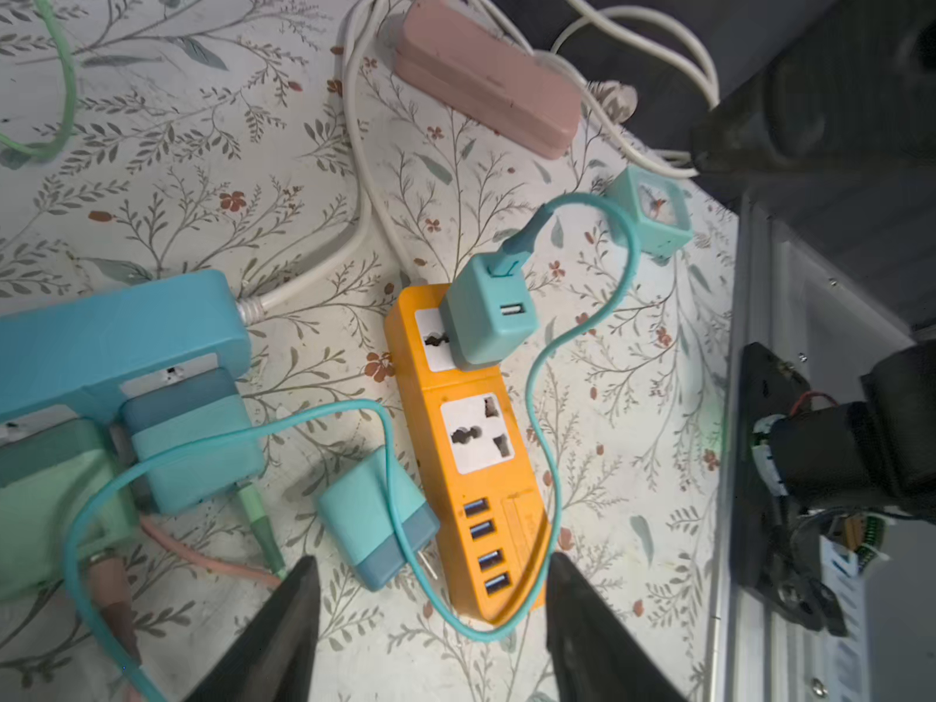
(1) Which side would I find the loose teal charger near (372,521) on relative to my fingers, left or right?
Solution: The answer is left.
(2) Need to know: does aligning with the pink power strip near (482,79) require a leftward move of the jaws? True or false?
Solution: False
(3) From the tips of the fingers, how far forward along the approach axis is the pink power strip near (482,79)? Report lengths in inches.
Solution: Roughly 12.1 inches ahead of the tips.
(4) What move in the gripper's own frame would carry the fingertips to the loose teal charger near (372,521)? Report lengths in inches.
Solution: Move the gripper 1.0 inches left, 1.9 inches down and 2.3 inches forward.
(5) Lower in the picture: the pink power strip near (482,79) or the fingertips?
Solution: In the picture, the fingertips appear lower than the pink power strip near (482,79).
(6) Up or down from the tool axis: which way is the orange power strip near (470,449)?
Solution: It's down.
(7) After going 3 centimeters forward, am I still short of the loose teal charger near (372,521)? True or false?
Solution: True
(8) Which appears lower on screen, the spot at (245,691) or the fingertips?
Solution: In the camera image, the spot at (245,691) appears lower than the fingertips.
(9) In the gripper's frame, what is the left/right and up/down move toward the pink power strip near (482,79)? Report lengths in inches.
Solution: The sideways and vertical offset from the gripper's axis to the pink power strip near (482,79) is 1.6 inches right and 5.0 inches up.
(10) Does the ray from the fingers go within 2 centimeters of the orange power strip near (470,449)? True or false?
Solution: False
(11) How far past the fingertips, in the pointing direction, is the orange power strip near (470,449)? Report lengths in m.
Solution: Around 0.090 meters to go.
